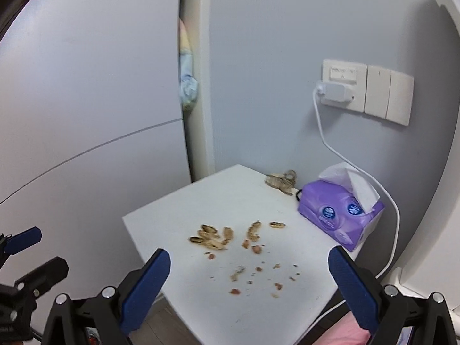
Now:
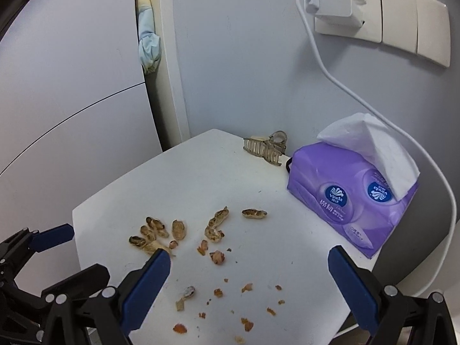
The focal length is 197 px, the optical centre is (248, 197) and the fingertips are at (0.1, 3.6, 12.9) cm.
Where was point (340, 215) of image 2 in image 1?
[331, 224]
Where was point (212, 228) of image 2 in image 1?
[251, 232]
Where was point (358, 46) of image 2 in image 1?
[349, 114]
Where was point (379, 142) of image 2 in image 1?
[354, 180]
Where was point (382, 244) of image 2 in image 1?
[358, 240]
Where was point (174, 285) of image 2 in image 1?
[228, 266]
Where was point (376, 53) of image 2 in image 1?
[360, 119]
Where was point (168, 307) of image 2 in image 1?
[226, 279]
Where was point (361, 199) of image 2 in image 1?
[344, 214]
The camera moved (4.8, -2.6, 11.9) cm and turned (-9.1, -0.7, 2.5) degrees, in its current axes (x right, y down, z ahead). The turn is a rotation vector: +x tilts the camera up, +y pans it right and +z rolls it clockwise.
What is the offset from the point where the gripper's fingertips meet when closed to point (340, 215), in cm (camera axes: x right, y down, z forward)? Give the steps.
In image 1: (331, 224)
Lens distortion: too large to triangulate
Depth: about 18.1 cm
Right of the camera: about 9.2 cm
Down from the camera: about 1.8 cm
Offset = (right, down, depth) - fingertips = (9.2, 1.8, 18.1) - (0.1, 3.6, 12.9) = (9.1, -1.8, 5.2) cm
Between the fingers? no
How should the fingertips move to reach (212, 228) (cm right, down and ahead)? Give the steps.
In image 1: (251, 232)
Lens distortion: small
Corrected for the turn = (251, 232) rotated by (9.1, 0.7, -2.5) degrees = (254, 200)
Disparity in x = 254 - 212 = 42 px
Pixels from centre = 254 - 248 = 6 px
Depth = (focal length * move right - pixels from centre * move ahead) / disparity = (197 * 4.8 - 6 * 11.9) / 42 = (945.6 - 71.4) / 42 = 874.2 / 42 = 20.8 cm
Right of the camera = (x - centre x) * depth / focal length = (212 - 248) * 20.8 / 197 = -3.8 cm
Down from the camera = (y - centre y) * depth / focal length = (228 - 197) * 20.8 / 197 = 3.3 cm
Offset = (right, down, depth) - fingertips = (-3.8, 3.3, 20.8) - (0.1, 3.6, 12.9) = (-3.9, -0.3, 7.9) cm
Between the fingers? no
